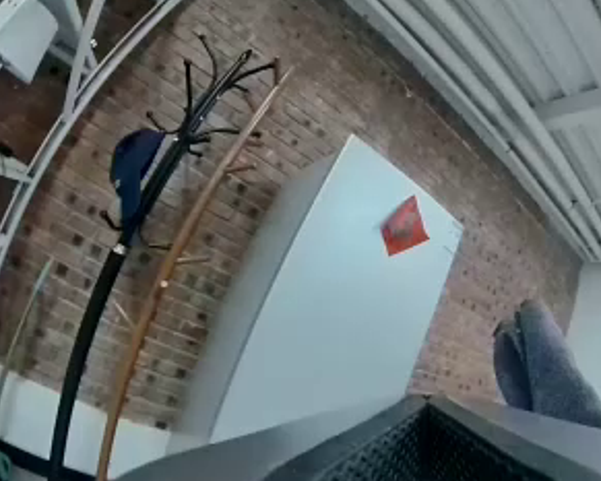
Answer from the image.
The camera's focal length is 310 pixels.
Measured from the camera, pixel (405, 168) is 160 cm away.
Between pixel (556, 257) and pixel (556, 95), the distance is 153 cm.
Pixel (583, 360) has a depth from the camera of 202 cm.
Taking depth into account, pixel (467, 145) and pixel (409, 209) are 130 cm apart.
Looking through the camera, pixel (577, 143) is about 166 cm away.
